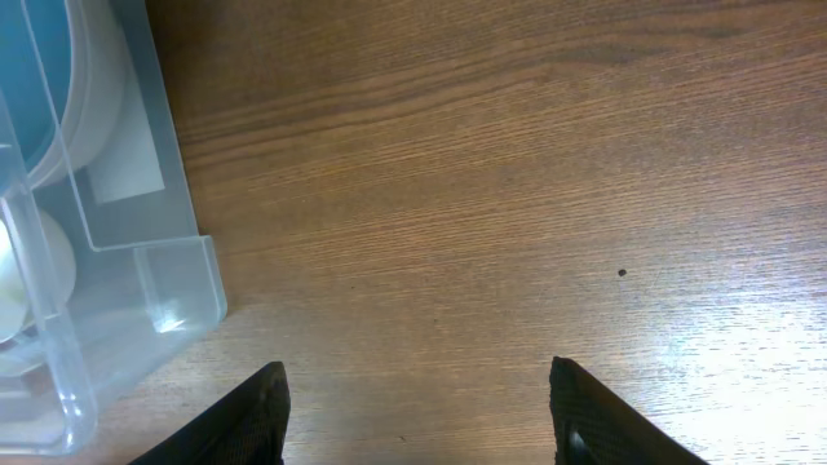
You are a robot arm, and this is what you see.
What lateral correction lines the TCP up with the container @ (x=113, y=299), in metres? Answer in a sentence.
With respect to the gripper tips, the lateral displacement of the container @ (x=113, y=299) is 0.222 m left.

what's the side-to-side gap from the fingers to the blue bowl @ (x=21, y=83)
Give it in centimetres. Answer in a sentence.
The arm's lateral step to align the jaws with the blue bowl @ (x=21, y=83) is 23.8 cm left.

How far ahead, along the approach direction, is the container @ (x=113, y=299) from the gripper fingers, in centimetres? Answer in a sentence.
Looking down the gripper's axis, the fingertips are behind the container @ (x=113, y=299) by 18.8 cm.

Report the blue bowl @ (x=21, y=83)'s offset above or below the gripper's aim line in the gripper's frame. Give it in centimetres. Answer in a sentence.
For the arm to point straight at the blue bowl @ (x=21, y=83), its up/down shift in the gripper's frame is 4.8 cm up.

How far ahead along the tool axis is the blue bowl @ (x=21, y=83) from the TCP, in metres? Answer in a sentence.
For the fingertips to be even with the blue bowl @ (x=21, y=83), the arm must advance 0.194 m.

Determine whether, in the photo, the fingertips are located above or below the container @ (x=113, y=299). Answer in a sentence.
In the photo, the fingertips are below the container @ (x=113, y=299).

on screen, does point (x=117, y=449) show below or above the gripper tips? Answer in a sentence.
Point (x=117, y=449) appears below the gripper tips in the image.

